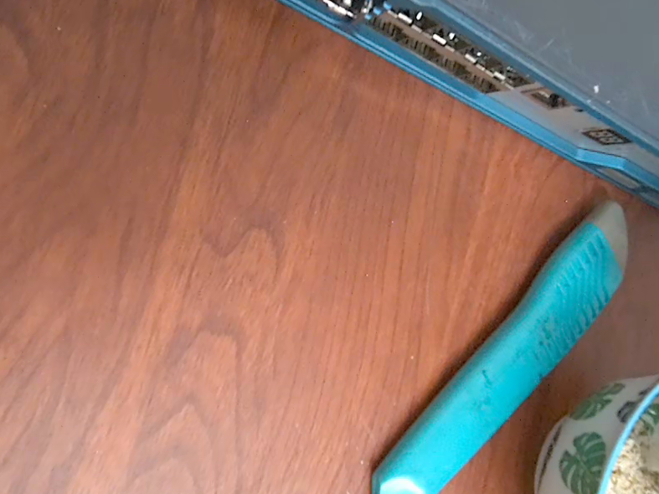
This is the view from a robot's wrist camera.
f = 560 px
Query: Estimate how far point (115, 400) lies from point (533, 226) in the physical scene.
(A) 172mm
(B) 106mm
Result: A
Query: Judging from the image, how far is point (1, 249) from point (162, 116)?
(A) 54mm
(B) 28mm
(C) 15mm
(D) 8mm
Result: A
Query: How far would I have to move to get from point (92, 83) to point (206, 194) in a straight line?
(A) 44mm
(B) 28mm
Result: A
